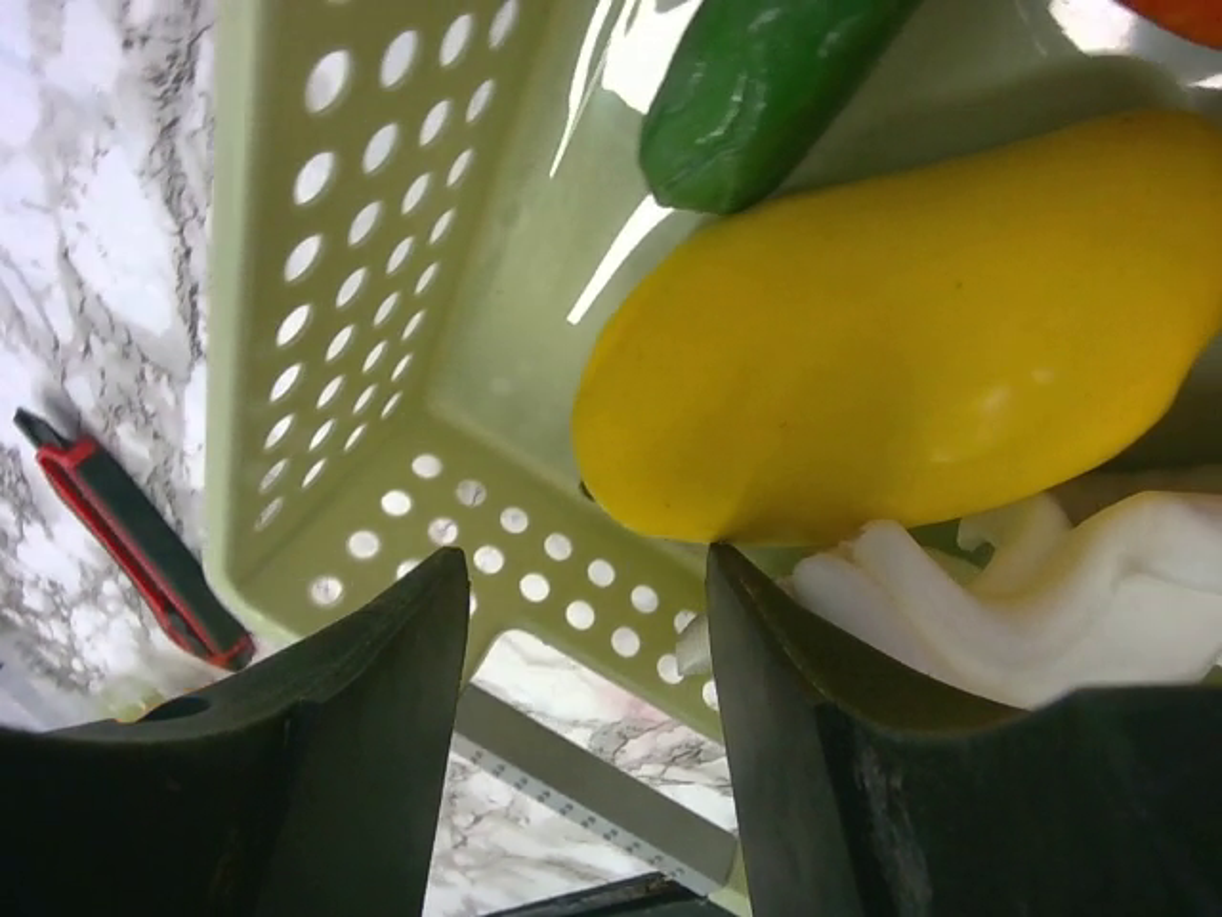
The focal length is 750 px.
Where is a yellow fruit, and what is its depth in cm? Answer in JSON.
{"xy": [923, 344], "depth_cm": 10.8}
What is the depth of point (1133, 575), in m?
0.106
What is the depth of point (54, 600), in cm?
44.7
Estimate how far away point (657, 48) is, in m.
0.146
